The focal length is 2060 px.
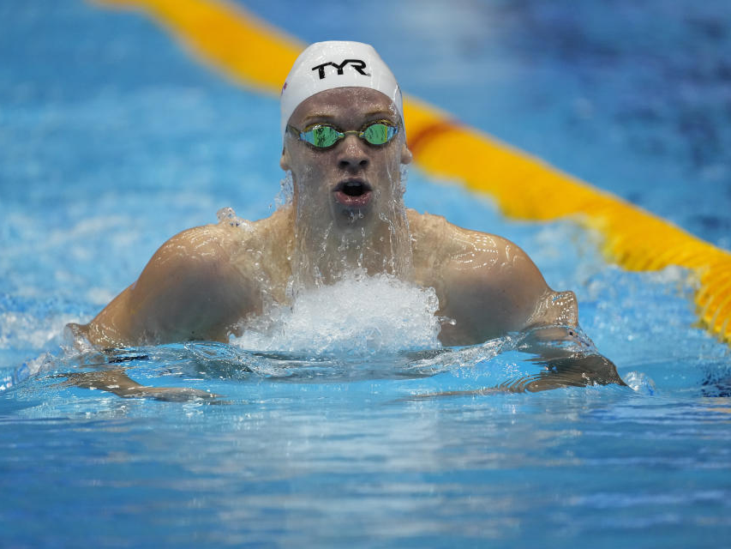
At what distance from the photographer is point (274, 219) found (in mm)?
5998

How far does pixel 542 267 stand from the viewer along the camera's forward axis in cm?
998

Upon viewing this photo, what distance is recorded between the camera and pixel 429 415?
15.4 ft

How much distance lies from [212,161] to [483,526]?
10552 millimetres

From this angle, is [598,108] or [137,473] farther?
[598,108]

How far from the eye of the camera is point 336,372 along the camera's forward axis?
5539 millimetres

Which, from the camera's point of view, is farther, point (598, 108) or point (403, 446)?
point (598, 108)

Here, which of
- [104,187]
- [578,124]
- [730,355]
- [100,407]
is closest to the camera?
[100,407]

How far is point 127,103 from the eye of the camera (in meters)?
15.5

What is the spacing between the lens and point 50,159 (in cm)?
1386

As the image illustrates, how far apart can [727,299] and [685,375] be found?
1247 millimetres

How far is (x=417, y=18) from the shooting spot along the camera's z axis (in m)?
22.6

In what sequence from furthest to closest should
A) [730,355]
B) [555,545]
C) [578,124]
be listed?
1. [578,124]
2. [730,355]
3. [555,545]

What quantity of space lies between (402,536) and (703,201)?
10.1 meters

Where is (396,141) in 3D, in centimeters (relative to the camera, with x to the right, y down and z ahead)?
(8, -36, 564)

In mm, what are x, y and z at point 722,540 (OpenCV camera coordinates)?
(522, 389, 3020)

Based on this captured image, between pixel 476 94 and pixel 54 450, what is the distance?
13.7 meters

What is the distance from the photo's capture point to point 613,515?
3.25 m

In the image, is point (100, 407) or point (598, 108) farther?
point (598, 108)

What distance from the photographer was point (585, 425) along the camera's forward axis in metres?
4.41

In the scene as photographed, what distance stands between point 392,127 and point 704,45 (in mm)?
13619

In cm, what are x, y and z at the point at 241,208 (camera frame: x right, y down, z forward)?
(-74, -39, 1225)

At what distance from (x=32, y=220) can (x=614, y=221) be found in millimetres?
3681
